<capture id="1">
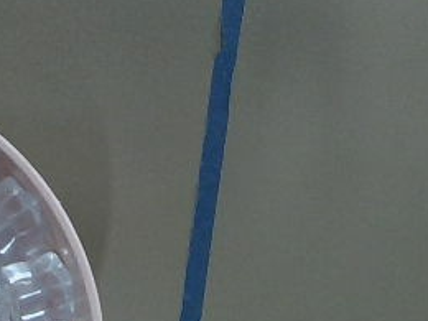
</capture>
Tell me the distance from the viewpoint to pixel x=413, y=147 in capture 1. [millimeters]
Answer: around 371 mm
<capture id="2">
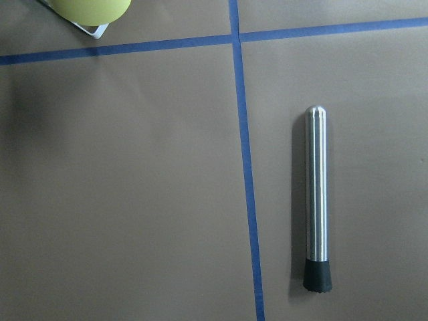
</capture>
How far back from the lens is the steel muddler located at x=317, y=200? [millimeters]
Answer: around 348 mm
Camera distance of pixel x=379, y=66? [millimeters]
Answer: around 354 mm
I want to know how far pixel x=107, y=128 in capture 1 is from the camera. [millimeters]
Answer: around 349 mm
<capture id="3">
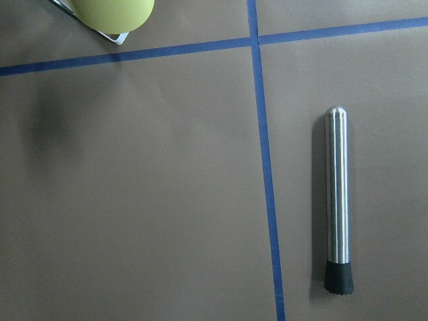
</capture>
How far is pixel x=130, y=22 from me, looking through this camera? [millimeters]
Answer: around 265 mm
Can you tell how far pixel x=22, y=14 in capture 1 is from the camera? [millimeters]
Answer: around 341 mm
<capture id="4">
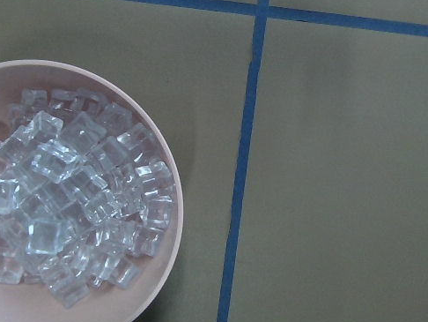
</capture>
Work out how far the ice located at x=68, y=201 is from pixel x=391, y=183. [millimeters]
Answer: around 281 mm
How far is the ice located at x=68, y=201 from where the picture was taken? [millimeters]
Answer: around 319 mm
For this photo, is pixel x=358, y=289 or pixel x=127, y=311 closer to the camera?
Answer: pixel x=127, y=311
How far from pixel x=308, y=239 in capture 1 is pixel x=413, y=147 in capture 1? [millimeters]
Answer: around 65 mm
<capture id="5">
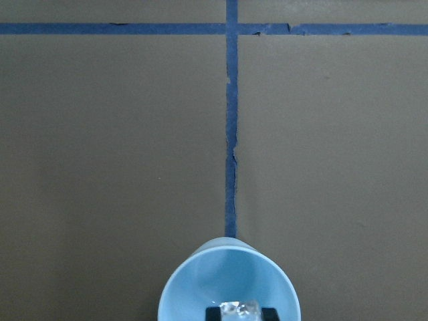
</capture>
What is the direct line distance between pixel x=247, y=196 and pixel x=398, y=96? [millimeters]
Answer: around 152 mm
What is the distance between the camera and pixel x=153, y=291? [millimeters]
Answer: around 249 mm
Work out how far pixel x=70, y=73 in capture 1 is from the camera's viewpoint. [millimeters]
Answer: around 345 mm
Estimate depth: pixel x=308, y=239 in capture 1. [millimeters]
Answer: around 366 mm
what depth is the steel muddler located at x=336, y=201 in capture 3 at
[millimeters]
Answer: around 346 mm
